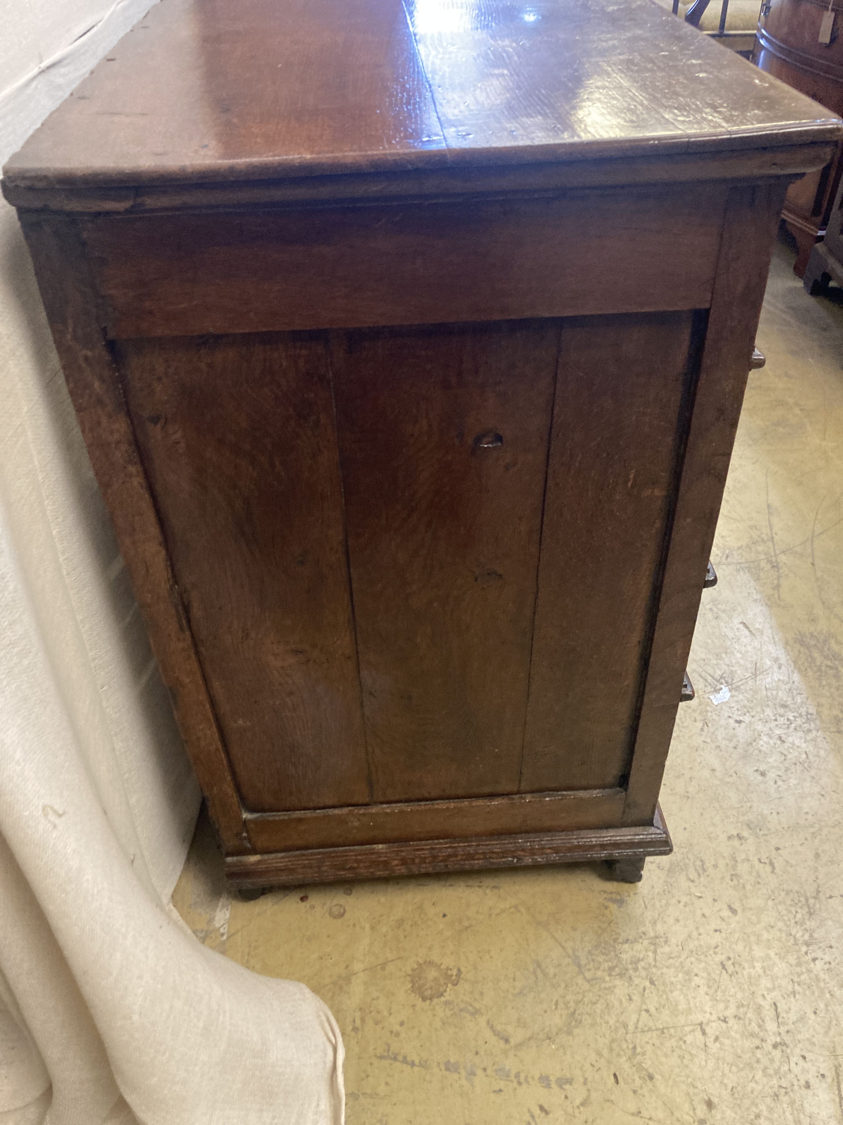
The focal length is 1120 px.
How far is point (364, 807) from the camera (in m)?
1.354
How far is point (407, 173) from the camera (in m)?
0.883
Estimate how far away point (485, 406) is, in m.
1.029
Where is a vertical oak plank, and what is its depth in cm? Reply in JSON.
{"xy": [705, 475], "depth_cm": 107.4}
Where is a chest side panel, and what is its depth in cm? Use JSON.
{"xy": [258, 551], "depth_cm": 110.8}
